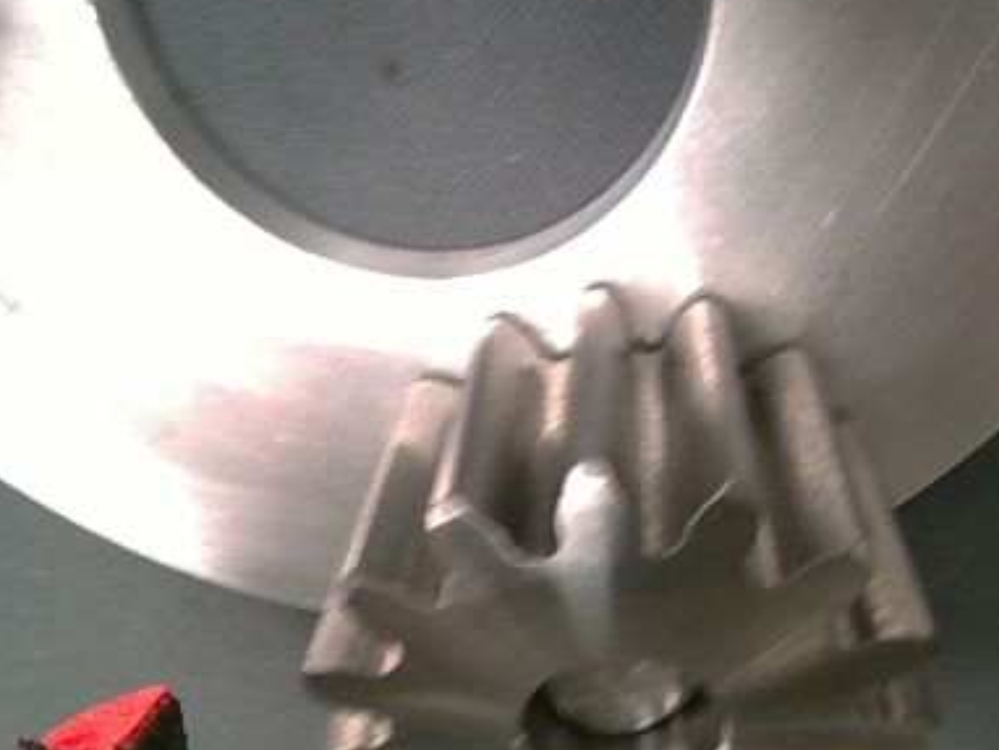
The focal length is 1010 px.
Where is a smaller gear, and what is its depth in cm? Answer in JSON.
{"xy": [621, 644], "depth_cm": 7.6}
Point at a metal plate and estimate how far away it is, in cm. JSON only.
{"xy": [982, 50], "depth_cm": 8.0}
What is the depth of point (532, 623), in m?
0.075
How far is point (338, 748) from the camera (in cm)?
8.3
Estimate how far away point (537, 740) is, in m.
0.085
